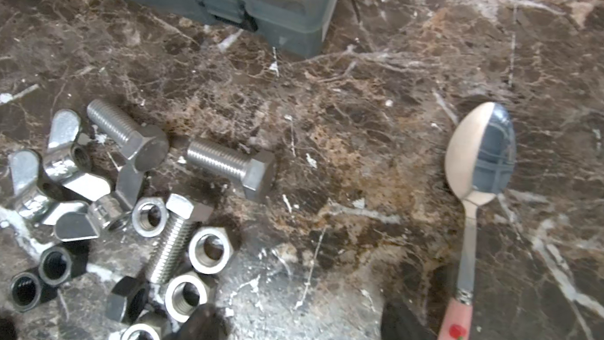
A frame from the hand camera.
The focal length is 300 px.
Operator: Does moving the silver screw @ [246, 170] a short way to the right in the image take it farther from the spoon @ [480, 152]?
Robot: No
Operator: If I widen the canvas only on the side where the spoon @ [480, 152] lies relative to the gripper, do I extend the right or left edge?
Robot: Right
